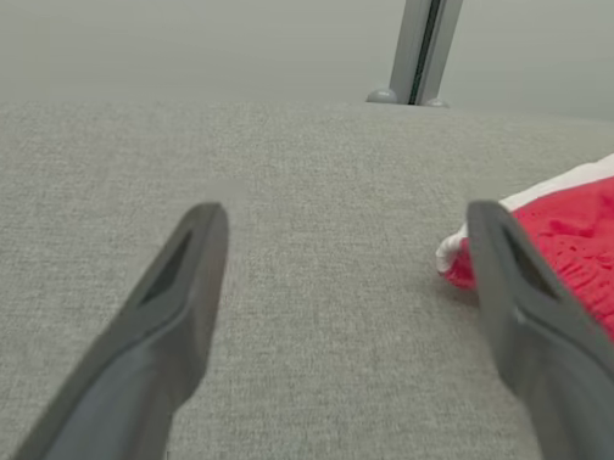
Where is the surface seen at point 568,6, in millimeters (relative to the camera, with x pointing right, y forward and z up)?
(307, 654, 262)

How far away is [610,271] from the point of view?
0.656 ft

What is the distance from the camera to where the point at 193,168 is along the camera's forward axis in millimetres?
309

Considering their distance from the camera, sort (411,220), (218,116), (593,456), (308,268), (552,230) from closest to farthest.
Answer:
(593,456), (552,230), (308,268), (411,220), (218,116)

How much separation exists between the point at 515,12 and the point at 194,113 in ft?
1.530

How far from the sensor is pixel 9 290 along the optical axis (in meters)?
0.230

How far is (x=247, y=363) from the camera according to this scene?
0.697 ft

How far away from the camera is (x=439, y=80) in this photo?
718 mm

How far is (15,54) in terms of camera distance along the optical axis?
0.685 meters

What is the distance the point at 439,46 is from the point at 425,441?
586mm

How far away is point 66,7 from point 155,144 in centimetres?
42.2

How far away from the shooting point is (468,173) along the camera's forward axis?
33.1 cm

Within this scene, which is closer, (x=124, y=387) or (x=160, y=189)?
(x=124, y=387)

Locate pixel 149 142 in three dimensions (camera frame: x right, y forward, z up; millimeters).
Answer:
(-84, 329, 47)

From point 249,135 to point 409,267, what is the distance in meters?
0.139

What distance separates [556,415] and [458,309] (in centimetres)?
17.3

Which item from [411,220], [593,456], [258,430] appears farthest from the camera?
[411,220]

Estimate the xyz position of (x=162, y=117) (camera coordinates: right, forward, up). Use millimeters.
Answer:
(-84, 359, 67)

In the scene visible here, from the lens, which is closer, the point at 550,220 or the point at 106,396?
the point at 106,396

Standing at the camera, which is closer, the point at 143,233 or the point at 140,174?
the point at 143,233

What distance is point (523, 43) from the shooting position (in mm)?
683

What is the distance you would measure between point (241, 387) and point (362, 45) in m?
0.570

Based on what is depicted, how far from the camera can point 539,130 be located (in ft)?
1.320
